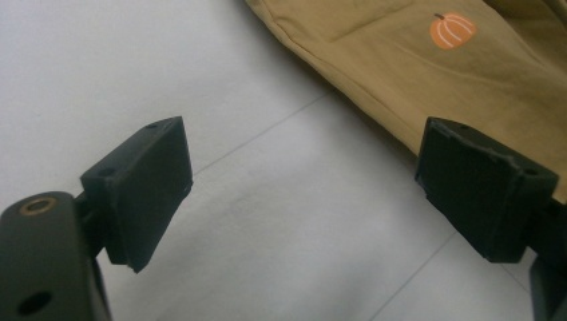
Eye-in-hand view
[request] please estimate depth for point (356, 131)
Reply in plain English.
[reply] That's 14.6 centimetres.
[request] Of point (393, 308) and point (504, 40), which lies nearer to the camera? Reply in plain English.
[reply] Point (393, 308), by the look of it.
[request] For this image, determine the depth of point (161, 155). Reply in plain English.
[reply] Maybe 8.2 centimetres.
